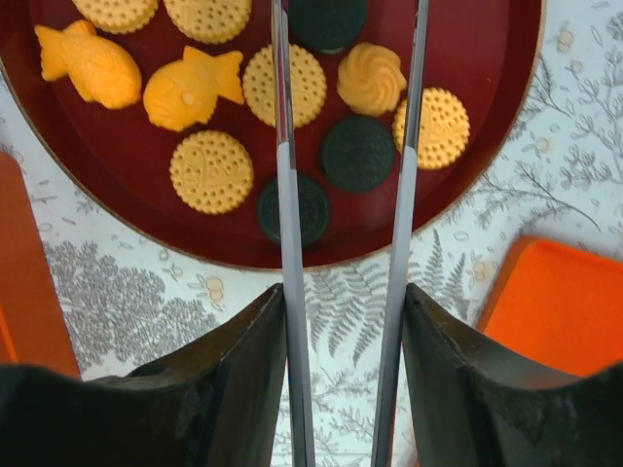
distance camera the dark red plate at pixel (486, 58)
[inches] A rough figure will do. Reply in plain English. The distance between the lens and the dark red plate at pixel (486, 58) is 10 inches.
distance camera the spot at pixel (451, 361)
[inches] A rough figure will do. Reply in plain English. The distance between the lens and the spot at pixel (451, 361) is 3 inches.
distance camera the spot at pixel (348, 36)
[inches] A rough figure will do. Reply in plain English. The distance between the lens and the spot at pixel (348, 36) is 10 inches.
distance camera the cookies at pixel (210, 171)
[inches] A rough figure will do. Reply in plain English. The distance between the lens and the cookies at pixel (210, 171) is 10 inches.
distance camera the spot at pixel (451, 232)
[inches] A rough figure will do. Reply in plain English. The distance between the lens and the spot at pixel (451, 232) is 11 inches.
